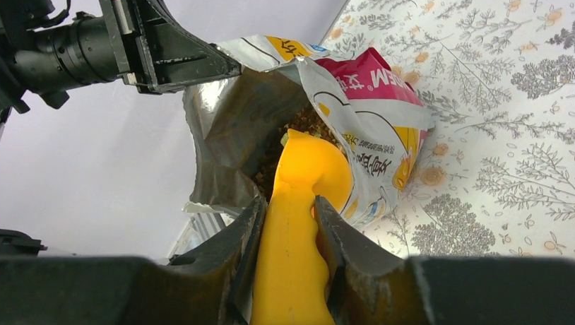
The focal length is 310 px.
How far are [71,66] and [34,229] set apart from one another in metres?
0.607

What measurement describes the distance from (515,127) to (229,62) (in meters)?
0.343

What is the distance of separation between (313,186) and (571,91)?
0.358 m

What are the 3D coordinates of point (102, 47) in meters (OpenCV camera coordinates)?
(-0.168, -0.104, 0.277)

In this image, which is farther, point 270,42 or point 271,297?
point 270,42

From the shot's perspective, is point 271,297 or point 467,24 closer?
point 271,297

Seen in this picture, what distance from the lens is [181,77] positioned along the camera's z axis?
0.294 metres

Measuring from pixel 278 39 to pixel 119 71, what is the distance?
0.483ft

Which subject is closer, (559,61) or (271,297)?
(271,297)

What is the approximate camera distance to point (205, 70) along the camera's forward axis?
0.963ft

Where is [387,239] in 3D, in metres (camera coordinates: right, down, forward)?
(0.142, 0.109, 0.431)

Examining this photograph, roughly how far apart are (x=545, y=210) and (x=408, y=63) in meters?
0.303

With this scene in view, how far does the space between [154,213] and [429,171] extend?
690 millimetres

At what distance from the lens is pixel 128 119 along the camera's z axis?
0.680m

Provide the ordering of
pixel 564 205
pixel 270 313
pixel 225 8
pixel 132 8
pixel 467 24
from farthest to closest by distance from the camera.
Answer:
pixel 225 8 > pixel 467 24 > pixel 564 205 > pixel 132 8 > pixel 270 313

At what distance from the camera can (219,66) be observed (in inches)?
11.53

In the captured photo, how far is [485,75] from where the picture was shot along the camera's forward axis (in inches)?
16.18

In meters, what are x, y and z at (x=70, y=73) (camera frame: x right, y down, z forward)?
(-0.203, -0.084, 0.287)

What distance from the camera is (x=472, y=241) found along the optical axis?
0.353 metres

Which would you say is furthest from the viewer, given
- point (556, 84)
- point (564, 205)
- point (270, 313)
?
point (556, 84)

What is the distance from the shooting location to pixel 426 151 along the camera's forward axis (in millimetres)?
435

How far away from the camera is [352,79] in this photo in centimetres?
33.1

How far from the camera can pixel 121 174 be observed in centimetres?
72.8
